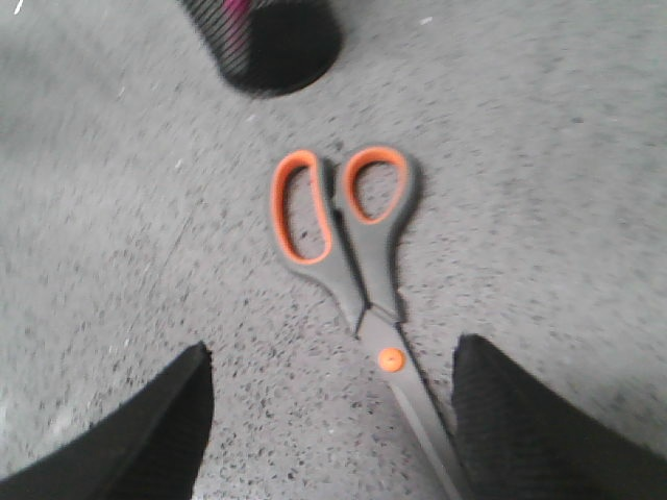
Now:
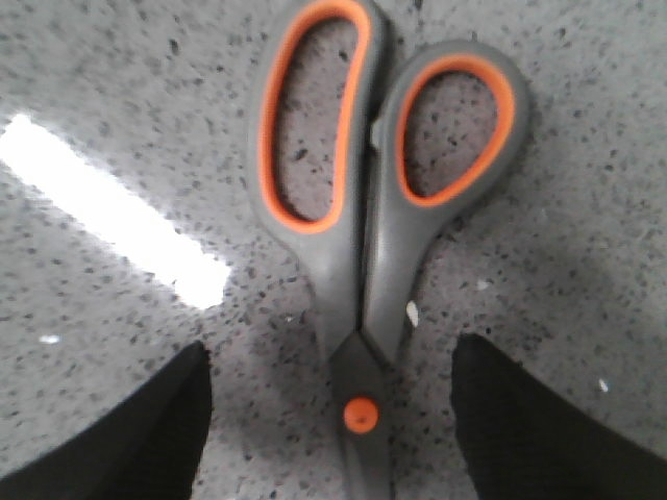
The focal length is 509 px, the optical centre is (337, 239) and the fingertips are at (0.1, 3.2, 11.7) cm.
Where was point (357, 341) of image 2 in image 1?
[370, 314]
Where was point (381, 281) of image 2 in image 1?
[370, 272]
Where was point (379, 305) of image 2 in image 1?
[374, 286]
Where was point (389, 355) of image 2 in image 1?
[394, 314]
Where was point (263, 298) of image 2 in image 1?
[307, 319]
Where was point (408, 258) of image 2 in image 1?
[379, 250]
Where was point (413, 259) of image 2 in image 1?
[383, 252]
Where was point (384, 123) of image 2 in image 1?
[338, 194]
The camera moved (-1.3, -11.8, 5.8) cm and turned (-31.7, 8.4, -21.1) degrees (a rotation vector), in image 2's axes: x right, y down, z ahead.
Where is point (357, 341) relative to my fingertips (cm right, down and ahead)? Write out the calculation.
Match in image 1: (370, 314)
Lens distortion: small
With the camera's turn undone = (370, 314) rotated by (31.7, -8.4, 21.1) degrees = (319, 19)
Shift in y = 19 - 341 = -322 px
Pixels from centre = 19 - 239 = -220 px
Depth = (focal length · move down - pixels from centre · move ahead) / shift = (509 · (-11.8) - (-220) · 5.8) / (-322) = (-6006.2 - (-1276)) / (-322) = -4730.2 / (-322) = 14.7 cm
Right of the camera = (x - centre x) · depth / focal length = (357 - 337) · 14.7 / 509 = 0.6 cm
Down from the camera = (y - centre y) · depth / focal length = (341 - 239) · 14.7 / 509 = 2.9 cm
From the fingertips = (right, down, depth) - fingertips = (0.6, 2.9, 14.7) - (0.1, 3.2, 11.7) = (0.5, -0.3, 3.0) cm
Would closing now pinch that exact spot? no
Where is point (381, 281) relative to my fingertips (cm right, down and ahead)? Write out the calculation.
Match in image 1: (370, 272)
Lens distortion: small
With the camera's turn undone = (370, 272) rotated by (31.7, -8.4, 21.1) degrees = (336, -28)
Shift in y = -28 - 281 = -309 px
Pixels from centre = -28 - 239 = -267 px
Depth = (focal length · move down - pixels from centre · move ahead) / shift = (509 · (-11.8) - (-267) · 5.8) / (-309) = (-6006.2 - (-1548.6)) / (-309) = -4457.6 / (-309) = 14.4 cm
Right of the camera = (x - centre x) · depth / focal length = (381 - 337) · 14.4 / 509 = 1.2 cm
Down from the camera = (y - centre y) · depth / focal length = (281 - 239) · 14.4 / 509 = 1.2 cm
From the fingertips = (right, down, depth) - fingertips = (1.2, 1.2, 14.4) - (0.1, 3.2, 11.7) = (1.1, -2.0, 2.7) cm
Would closing now pinch that exact spot? no
